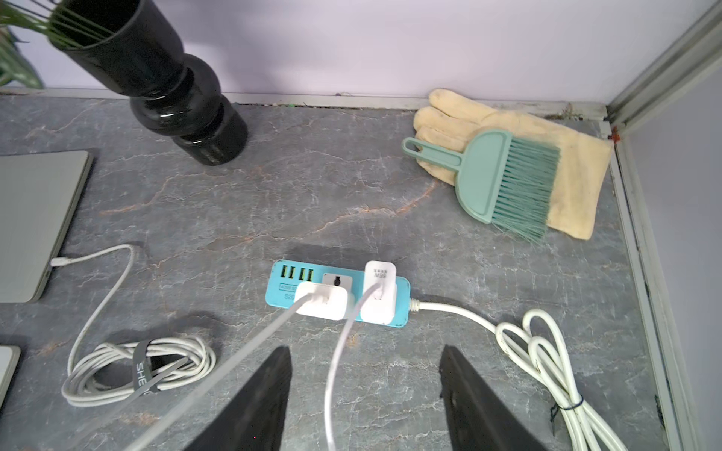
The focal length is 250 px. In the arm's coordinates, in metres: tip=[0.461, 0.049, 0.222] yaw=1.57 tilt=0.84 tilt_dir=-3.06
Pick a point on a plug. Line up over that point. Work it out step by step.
Plug: pixel (379, 307)
Spot straight below the gripper: (376, 341)
Error right in the picture ≈ 0.005 m
Error up in the picture ≈ 0.028 m
Picture right, in the arm's axes = (cos(yaw), sin(yaw)) = (cos(1.57), sin(1.57)) = (0.001, 1.000)
Picture up, in the arm's axes = (-sin(yaw), cos(yaw)) = (-1.000, 0.001)
Move = error right · picture right + error up · picture up = 0.005 · (0.001, 1.000) + 0.028 · (-1.000, 0.001) = (-0.028, 0.005) m
Goal = tip + move = (0.461, 0.049) + (-0.028, 0.005) = (0.433, 0.054) m
Distance to move = √((-0.028)² + 0.005²) = 0.028 m
Lined up already (within 0.02 m)? 0.028 ≥ 0.02, so no
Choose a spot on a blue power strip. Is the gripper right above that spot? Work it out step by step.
Blue power strip: pixel (289, 273)
Spot straight below the gripper: (376, 341)
Error right in the picture ≈ -0.098 m
Error up in the picture ≈ 0.066 m
Picture right, in the arm's axes = (cos(yaw), sin(yaw)) = (cos(1.57), sin(1.57)) = (0.001, 1.000)
Picture up, in the arm's axes = (-sin(yaw), cos(yaw)) = (-1.000, 0.001)
Move = error right · picture right + error up · picture up = -0.098 · (0.001, 1.000) + 0.066 · (-1.000, 0.001) = (-0.066, -0.098) m
Goal = tip + move = (0.461, 0.049) + (-0.066, -0.098) = (0.395, -0.049) m
Distance to move = √((-0.066)² + (-0.098)²) = 0.118 m
Lined up (within 0.02 m)? 0.118 ≥ 0.02, so no
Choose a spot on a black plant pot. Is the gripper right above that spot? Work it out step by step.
Black plant pot: pixel (139, 61)
Spot straight below the gripper: (376, 341)
Error right in the picture ≈ -0.214 m
Error up in the picture ≈ 0.224 m
Picture right, in the arm's axes = (cos(yaw), sin(yaw)) = (cos(1.57), sin(1.57)) = (0.001, 1.000)
Picture up, in the arm's axes = (-sin(yaw), cos(yaw)) = (-1.000, 0.001)
Move = error right · picture right + error up · picture up = -0.214 · (0.001, 1.000) + 0.224 · (-1.000, 0.001) = (-0.224, -0.214) m
Goal = tip + move = (0.461, 0.049) + (-0.224, -0.214) = (0.237, -0.165) m
Distance to move = √((-0.224)² + (-0.214)²) = 0.310 m
Lined up (within 0.02 m)? 0.310 ≥ 0.02, so no
